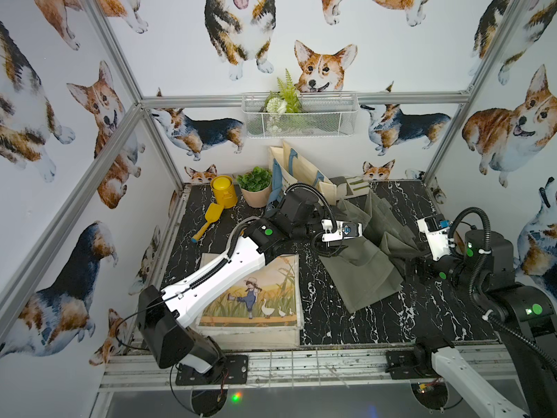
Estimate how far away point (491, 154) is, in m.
0.89
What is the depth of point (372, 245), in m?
0.69
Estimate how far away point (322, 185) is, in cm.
91.8
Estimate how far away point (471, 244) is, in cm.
46.5
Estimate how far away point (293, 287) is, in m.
0.86
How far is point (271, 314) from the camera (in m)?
0.82
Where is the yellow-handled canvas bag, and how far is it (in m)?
(271, 299), 0.850 m
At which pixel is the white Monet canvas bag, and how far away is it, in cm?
(288, 335), 79.8 cm
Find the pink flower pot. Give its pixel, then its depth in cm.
(252, 198), 107.7 cm
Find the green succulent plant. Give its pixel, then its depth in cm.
(258, 179), 105.0 cm
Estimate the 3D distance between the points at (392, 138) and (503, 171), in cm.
41.4
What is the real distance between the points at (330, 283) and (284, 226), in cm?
46.9
